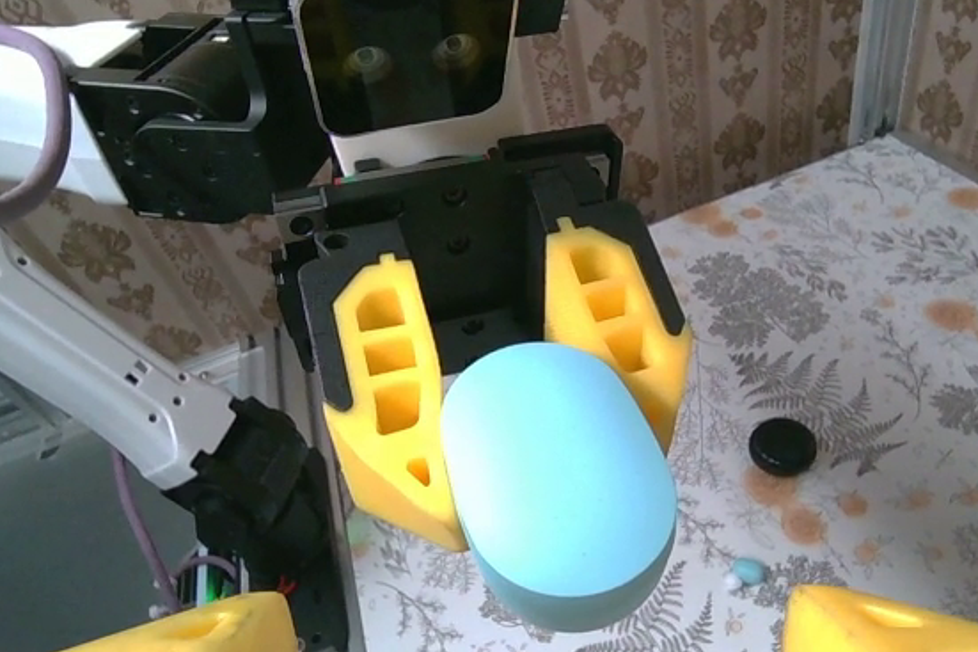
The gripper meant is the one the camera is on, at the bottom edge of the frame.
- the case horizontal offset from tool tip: right 3 millimeters
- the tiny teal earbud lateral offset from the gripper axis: right 145 millimeters
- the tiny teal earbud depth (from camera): 465 millimeters
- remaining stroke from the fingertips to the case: 34 millimeters
